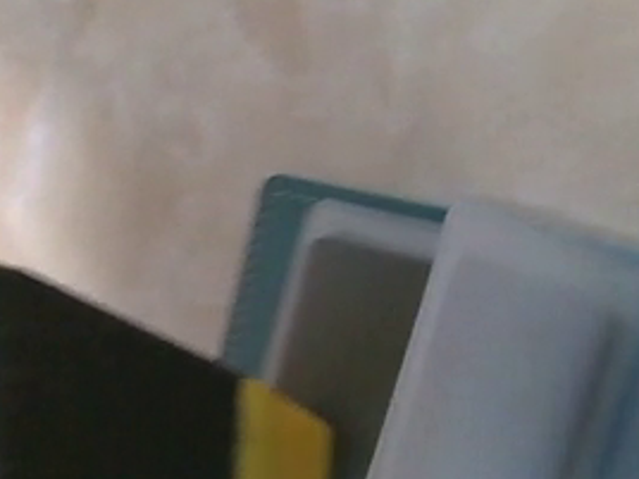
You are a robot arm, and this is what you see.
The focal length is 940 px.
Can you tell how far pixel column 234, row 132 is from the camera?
19.6 cm

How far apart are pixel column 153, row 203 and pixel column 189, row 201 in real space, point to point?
1.1 cm

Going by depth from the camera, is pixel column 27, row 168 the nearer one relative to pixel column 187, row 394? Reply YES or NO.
NO

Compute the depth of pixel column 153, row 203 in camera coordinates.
20.9 cm

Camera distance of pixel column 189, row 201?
20.2 cm

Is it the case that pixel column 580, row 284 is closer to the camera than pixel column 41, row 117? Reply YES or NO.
YES

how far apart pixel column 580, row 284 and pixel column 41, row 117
15.7 cm

